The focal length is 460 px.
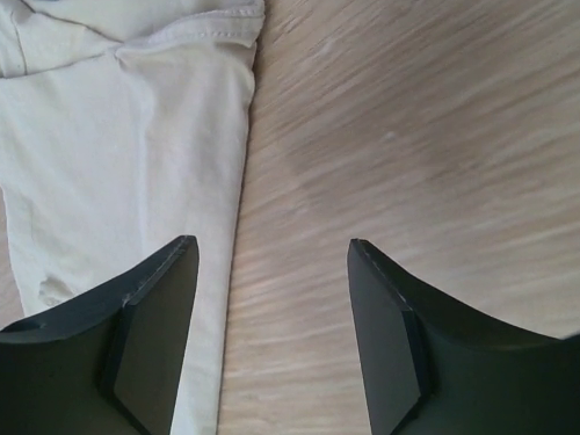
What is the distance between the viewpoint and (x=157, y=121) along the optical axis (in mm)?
206

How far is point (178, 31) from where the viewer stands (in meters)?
0.179

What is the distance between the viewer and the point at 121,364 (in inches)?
3.06

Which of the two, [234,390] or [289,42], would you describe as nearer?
[289,42]

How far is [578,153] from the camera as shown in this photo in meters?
0.138

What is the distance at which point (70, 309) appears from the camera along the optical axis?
0.086m

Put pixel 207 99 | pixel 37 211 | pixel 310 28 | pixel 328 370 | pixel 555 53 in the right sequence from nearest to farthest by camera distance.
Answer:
pixel 555 53 → pixel 310 28 → pixel 207 99 → pixel 328 370 → pixel 37 211

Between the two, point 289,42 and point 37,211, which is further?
point 37,211

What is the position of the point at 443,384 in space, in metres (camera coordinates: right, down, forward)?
(0.022, 0.024, 0.066)

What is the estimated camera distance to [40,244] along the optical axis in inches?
13.84

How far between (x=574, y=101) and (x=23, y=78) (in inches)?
11.92

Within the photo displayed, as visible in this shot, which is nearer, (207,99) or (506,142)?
(506,142)

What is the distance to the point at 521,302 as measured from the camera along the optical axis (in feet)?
0.534

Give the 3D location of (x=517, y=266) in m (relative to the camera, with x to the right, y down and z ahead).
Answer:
(0.079, 0.017, 0.160)

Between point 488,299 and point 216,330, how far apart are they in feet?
0.487

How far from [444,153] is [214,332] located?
163 mm

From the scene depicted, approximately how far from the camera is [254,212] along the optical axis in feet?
0.720

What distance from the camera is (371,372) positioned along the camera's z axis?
0.113 metres

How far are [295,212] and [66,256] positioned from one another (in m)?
0.212

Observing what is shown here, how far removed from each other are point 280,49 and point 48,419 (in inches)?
6.24

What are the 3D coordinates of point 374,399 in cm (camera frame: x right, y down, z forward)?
(2.0, 4.3, 11.1)

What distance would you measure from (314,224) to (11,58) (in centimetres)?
23.6

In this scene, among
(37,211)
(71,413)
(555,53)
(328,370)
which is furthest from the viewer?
(37,211)
